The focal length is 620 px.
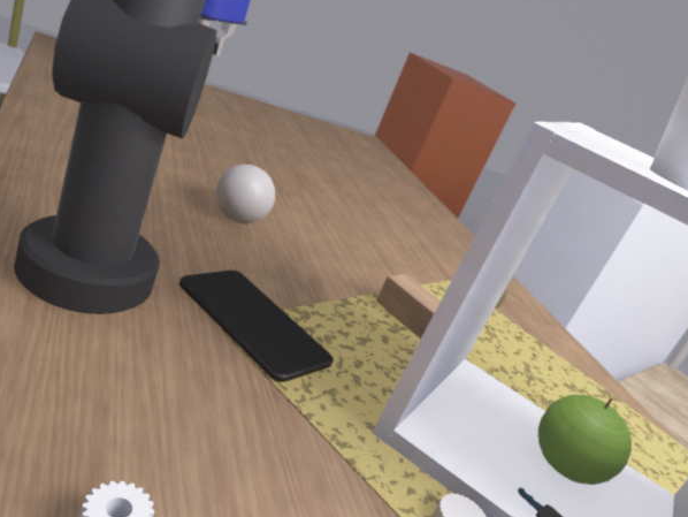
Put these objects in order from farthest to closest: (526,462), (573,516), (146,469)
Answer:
(526,462) → (573,516) → (146,469)

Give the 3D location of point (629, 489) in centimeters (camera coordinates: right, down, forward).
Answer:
(25.5, 20.6, 55.4)

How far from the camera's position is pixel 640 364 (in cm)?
181.1

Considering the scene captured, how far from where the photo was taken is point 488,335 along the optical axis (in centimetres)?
76.1

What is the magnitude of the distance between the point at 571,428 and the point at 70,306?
415mm

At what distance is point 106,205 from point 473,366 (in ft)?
1.272

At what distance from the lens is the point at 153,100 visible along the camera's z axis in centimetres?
44.7

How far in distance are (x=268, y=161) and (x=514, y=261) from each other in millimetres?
565

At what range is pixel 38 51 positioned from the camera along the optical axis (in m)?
1.081

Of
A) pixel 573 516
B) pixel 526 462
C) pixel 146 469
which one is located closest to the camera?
pixel 146 469

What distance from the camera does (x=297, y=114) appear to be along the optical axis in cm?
140.7

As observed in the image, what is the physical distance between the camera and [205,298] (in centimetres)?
57.7

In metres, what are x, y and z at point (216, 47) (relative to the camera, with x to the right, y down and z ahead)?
(-0.197, -0.327, 0.970)

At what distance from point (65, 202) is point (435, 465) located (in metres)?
0.359

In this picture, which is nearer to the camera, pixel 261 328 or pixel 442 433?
pixel 442 433

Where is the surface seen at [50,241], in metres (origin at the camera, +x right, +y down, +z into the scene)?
(-0.243, -0.014, 0.516)

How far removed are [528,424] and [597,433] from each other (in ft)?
0.312

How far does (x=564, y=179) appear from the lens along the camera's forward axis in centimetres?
55.2

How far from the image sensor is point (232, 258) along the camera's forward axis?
2.257 feet

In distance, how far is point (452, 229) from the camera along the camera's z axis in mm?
1093

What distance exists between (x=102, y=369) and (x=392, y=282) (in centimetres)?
34.4

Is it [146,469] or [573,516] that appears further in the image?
[573,516]
